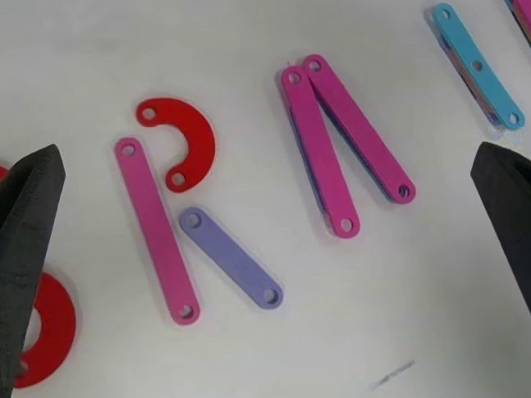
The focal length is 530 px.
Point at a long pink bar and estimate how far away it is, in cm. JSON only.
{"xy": [307, 119], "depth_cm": 38.0}
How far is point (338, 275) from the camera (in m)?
0.367
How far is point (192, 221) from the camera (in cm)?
35.5
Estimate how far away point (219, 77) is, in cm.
38.7
